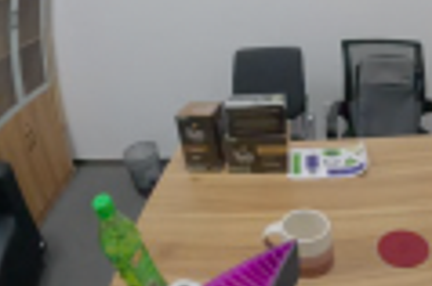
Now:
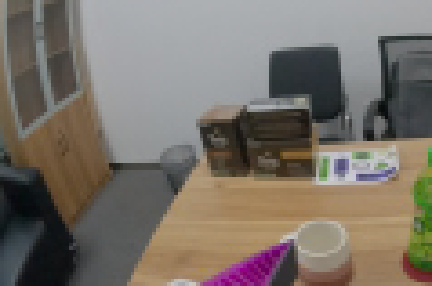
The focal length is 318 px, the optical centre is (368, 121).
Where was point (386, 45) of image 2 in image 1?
[349, 48]
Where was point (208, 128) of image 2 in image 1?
[187, 122]
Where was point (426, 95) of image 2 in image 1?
[387, 97]
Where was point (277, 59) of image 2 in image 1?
[242, 58]
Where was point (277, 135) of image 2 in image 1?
[254, 131]
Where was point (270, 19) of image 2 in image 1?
[236, 18]
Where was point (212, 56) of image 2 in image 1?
[177, 52]
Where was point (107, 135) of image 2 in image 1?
[71, 130]
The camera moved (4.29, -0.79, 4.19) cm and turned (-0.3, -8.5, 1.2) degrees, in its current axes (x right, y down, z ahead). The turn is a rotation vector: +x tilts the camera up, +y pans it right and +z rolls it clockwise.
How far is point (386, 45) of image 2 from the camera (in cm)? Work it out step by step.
In image 1: (349, 48)
Lens distortion: small
With the camera's turn undone = (349, 48) rotated by (0.3, 8.5, -1.2) degrees = (395, 46)
Shift in x = 395 - 386 = 9 px, too small to triangulate
Depth by eye ≈ 148.4 cm
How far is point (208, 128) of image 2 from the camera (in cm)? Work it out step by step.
In image 1: (187, 122)
Lens distortion: too large to triangulate
Depth by eye ≈ 63.5 cm
